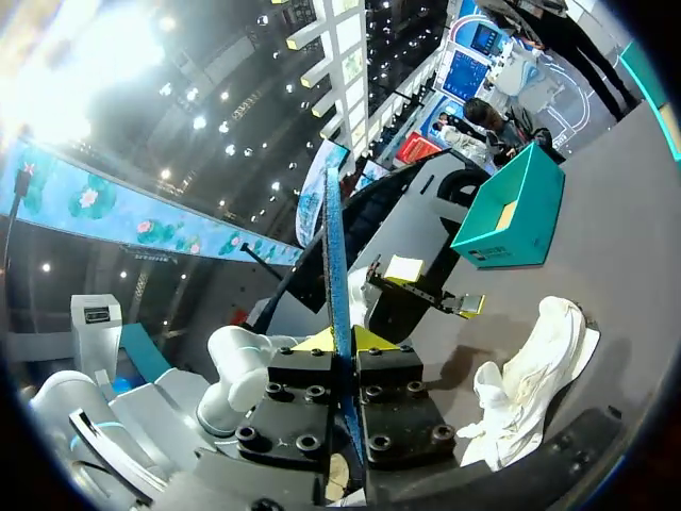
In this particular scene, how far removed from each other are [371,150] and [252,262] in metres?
5.443

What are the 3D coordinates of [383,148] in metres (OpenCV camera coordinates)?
(1.308, -3.331, 7.213)

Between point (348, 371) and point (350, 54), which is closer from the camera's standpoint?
point (348, 371)

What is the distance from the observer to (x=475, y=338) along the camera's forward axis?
48.7cm

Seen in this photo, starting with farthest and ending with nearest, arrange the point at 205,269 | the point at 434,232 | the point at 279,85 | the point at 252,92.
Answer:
the point at 205,269 > the point at 279,85 > the point at 252,92 > the point at 434,232

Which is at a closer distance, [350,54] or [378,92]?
[350,54]

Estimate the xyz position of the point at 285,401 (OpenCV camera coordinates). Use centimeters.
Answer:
(-2.2, 5.6, 6.5)

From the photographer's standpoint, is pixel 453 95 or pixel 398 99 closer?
pixel 453 95

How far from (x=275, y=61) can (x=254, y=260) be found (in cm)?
595.6

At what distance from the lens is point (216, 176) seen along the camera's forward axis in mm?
4920

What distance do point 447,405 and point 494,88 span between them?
6.813 meters

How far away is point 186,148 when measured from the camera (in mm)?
3950

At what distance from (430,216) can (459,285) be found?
2061 mm

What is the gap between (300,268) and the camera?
9.471ft

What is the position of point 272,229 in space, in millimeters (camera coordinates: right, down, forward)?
(-2393, -522, 7173)

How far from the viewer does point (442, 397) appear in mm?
429

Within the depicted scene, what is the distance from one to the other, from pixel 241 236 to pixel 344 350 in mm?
6897

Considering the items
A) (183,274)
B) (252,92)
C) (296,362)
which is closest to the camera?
(296,362)

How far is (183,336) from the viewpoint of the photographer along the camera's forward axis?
5.892m

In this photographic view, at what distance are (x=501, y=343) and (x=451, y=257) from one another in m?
2.507

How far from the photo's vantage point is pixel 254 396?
0.388 m

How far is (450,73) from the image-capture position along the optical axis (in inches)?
197.55

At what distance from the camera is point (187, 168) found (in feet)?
13.823
